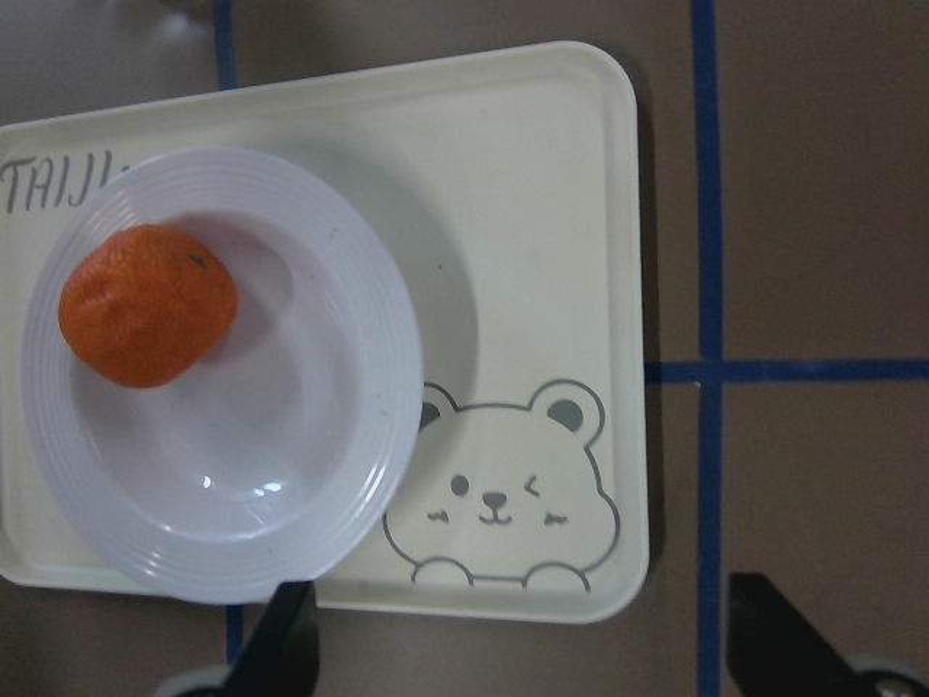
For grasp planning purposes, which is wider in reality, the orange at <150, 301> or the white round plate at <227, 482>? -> The white round plate
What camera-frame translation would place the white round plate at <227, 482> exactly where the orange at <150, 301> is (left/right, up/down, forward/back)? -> Left: 0.014 m; up: 0.094 m; back: 0.058 m
